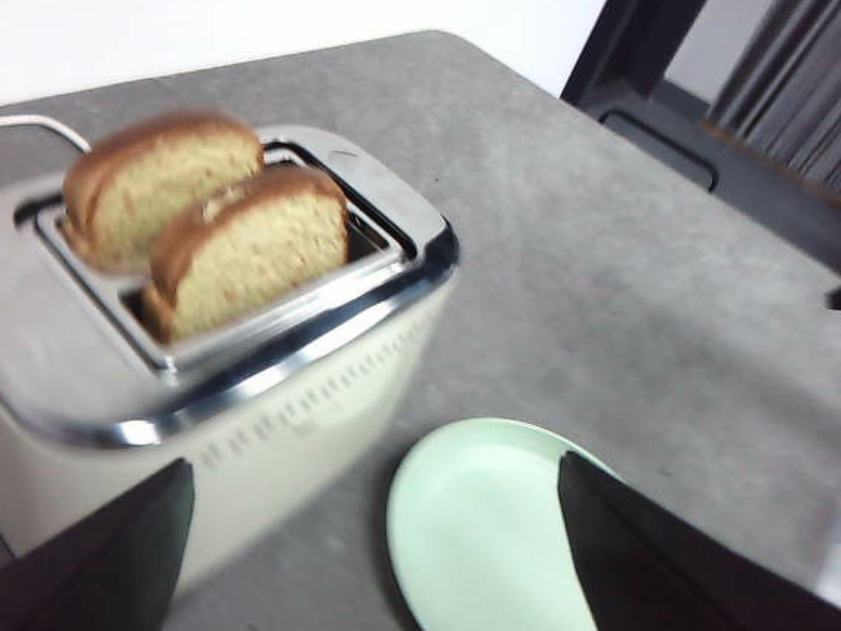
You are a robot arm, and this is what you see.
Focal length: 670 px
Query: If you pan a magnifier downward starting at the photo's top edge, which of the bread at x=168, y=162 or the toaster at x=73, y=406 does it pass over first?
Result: The bread.
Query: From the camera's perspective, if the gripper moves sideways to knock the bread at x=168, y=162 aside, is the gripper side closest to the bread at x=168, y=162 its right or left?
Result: Left.
